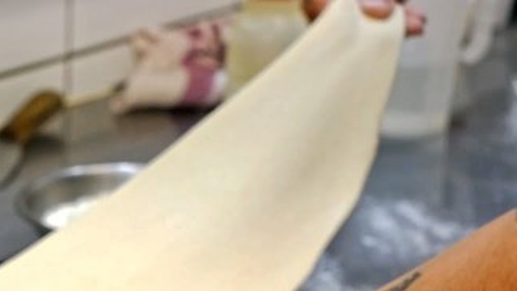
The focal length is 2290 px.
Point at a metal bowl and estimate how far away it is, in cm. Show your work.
Position in the image: (70, 193)
Endpoints: (18, 212), (140, 164)
Apparent span = sqrt((140 - 18)**2 + (212 - 164)**2) = 131 px
True span ~ 14.7 cm
Depth = focal length * true span / apparent span = 2290 * 14.7 / 131 = 257.0 cm
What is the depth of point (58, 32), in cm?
280.4
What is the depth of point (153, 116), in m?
2.867
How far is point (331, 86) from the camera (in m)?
2.295
